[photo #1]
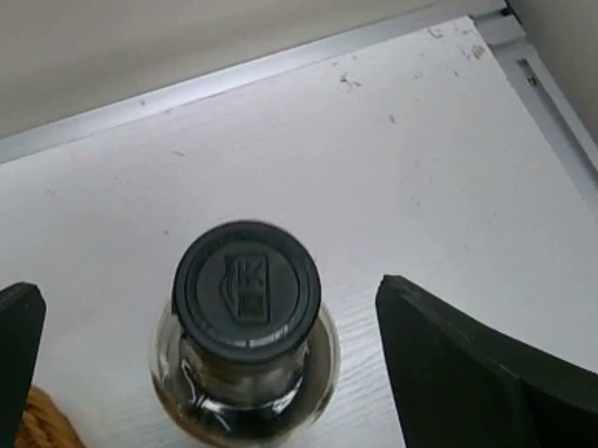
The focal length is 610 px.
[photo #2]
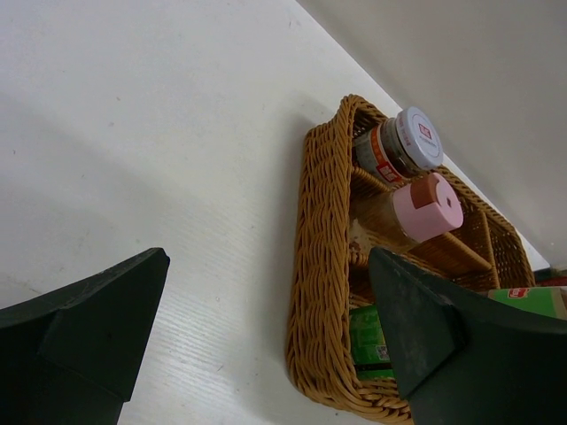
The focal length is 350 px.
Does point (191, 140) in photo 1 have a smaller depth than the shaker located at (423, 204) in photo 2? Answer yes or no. no
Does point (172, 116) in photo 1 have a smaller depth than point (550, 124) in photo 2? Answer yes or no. yes
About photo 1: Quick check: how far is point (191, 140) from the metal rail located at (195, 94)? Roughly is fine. 0.04 m
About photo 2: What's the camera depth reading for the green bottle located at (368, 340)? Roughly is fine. 0.24 m
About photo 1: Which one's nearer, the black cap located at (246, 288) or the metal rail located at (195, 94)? the black cap
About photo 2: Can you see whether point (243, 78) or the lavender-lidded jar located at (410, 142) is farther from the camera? point (243, 78)
